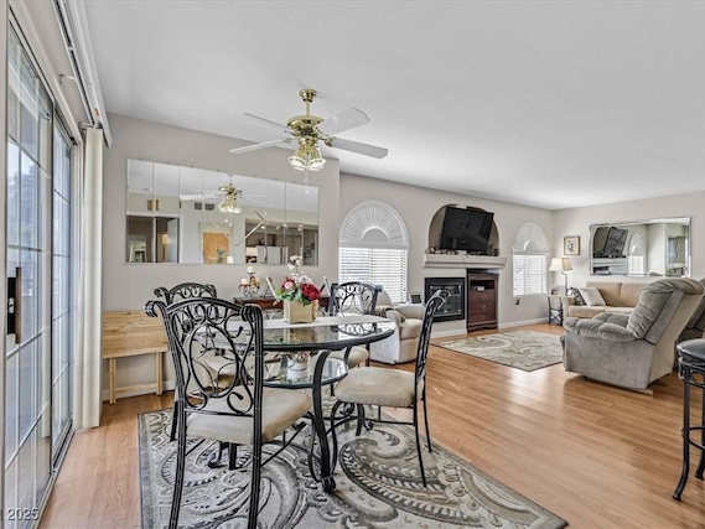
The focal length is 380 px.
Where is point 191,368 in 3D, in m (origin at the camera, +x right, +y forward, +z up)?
(-0.73, 1.74, -0.47)

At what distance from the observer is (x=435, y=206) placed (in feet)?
21.7

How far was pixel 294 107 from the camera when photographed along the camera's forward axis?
128 inches

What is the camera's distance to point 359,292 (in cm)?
372

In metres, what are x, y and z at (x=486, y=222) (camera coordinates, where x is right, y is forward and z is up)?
(2.60, 7.22, 0.82)

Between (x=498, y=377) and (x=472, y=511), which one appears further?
(x=498, y=377)

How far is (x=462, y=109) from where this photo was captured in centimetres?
326

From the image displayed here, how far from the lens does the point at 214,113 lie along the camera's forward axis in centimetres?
344

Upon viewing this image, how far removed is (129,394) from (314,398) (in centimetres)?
237

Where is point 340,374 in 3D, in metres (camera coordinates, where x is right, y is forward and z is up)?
(-0.08, 2.43, -0.71)

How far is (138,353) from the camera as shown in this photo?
3.40 m

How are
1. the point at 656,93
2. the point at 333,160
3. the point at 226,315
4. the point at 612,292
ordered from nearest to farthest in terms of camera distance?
the point at 226,315
the point at 656,93
the point at 333,160
the point at 612,292

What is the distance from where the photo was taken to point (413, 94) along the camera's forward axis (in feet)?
9.87

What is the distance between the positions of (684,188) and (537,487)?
6.54 m

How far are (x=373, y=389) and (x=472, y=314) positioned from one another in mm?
5293

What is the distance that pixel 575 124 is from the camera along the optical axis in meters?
3.52

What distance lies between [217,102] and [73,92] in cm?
99

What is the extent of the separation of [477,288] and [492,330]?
873mm

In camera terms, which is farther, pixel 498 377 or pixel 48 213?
pixel 498 377

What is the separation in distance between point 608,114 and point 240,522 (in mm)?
4082

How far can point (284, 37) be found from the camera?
7.54 feet

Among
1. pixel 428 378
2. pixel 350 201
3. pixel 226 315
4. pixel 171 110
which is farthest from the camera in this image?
pixel 350 201
